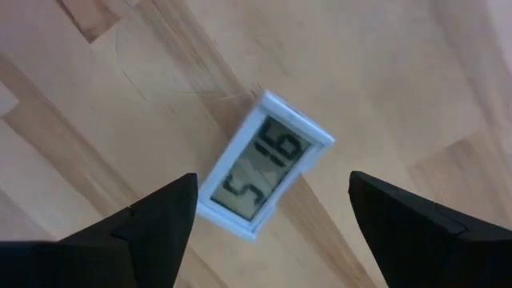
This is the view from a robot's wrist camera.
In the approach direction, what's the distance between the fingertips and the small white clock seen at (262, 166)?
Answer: About 11 millimetres
